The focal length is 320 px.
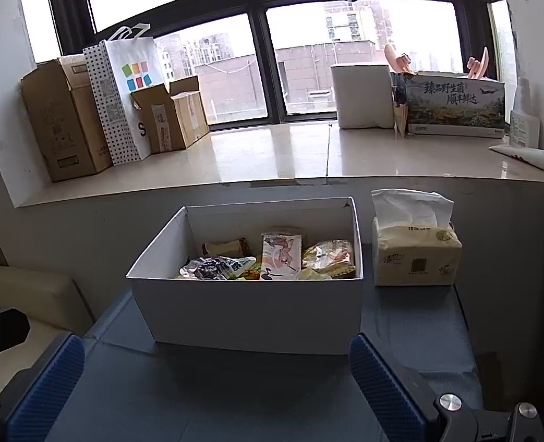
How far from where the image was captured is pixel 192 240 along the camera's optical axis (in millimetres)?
570

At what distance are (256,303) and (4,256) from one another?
115.0 cm

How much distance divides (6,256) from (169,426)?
42.75 inches

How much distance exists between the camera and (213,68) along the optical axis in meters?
1.052

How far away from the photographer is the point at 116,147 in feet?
2.933

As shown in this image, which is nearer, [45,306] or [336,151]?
[336,151]

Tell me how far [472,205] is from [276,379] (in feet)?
1.509

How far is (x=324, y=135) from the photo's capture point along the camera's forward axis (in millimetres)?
833

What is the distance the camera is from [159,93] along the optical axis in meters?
0.850

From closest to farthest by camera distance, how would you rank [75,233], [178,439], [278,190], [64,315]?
[178,439], [278,190], [75,233], [64,315]

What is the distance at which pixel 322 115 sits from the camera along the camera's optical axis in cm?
104.6

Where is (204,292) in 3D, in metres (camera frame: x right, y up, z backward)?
(-0.077, -0.082, -0.356)

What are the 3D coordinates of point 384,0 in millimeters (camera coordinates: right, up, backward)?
(405, 719, -830)

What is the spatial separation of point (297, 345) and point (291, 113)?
88.8cm

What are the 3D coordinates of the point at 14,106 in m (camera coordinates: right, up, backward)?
(-0.804, 0.398, -0.740)

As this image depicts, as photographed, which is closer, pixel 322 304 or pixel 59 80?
pixel 322 304

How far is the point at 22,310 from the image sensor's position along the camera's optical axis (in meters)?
0.869

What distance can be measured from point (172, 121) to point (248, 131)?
243 mm

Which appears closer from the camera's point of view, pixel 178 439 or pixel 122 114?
pixel 178 439

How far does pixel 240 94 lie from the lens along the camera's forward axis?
1084 mm

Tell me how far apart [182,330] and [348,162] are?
43.5 centimetres

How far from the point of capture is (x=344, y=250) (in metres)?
0.439

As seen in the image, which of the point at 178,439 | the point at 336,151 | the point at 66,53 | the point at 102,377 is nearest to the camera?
the point at 178,439
